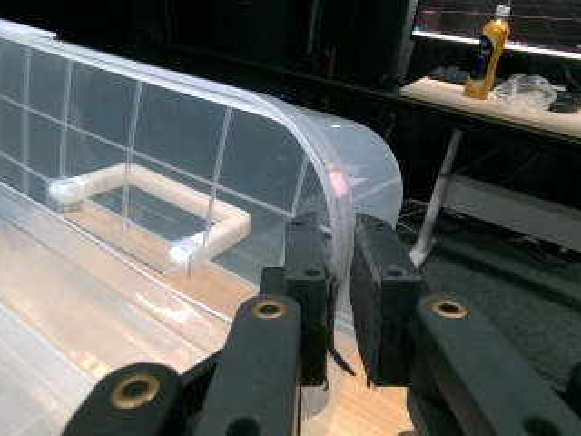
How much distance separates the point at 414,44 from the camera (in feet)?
4.733

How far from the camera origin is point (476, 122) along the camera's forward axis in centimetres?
87.2

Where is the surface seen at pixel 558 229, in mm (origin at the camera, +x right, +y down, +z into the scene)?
(960, 42, 1378)

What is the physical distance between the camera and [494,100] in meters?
1.048

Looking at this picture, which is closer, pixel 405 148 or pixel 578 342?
pixel 578 342

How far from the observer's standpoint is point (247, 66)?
120.4cm

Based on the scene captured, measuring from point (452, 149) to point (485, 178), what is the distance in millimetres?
361

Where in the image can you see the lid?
[191, 137]

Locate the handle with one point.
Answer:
(187, 197)

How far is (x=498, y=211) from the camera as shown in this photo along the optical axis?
1.468 metres

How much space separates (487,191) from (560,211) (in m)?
0.246

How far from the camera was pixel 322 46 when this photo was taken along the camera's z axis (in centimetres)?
174.7

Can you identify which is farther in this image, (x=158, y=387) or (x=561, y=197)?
(x=561, y=197)

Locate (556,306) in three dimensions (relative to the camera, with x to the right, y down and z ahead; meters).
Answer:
(1.023, 0.339, 1.478)

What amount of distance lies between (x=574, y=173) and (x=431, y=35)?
0.835 metres

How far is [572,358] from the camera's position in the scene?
1.265 meters

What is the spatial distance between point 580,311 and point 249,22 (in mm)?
1648

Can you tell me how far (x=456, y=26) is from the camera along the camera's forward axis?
4.154ft

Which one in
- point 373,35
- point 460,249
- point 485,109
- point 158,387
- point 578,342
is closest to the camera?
point 158,387
